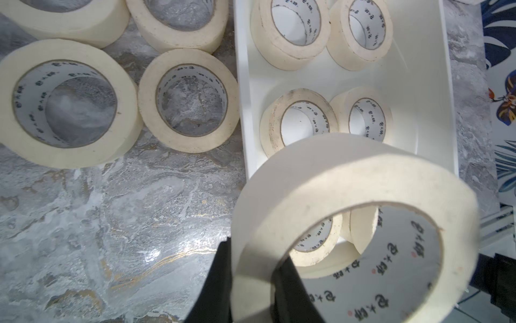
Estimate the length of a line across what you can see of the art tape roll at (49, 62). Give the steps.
Physical size ≈ 11.7 cm
Opposite edges: (71, 41), (71, 168)
Size in pixels = 168 - 41 = 127 px
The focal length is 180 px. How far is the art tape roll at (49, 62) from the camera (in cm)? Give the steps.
Distance from the camera = focal length × physical size / size in pixels = 180 × 11.7 / 127 = 16.6 cm
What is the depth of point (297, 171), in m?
0.07
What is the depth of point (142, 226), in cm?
22.1
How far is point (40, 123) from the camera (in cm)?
18.5
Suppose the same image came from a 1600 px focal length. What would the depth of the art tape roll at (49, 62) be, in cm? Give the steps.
Distance from the camera = focal length × physical size / size in pixels = 1600 × 11.7 / 127 = 147.4 cm
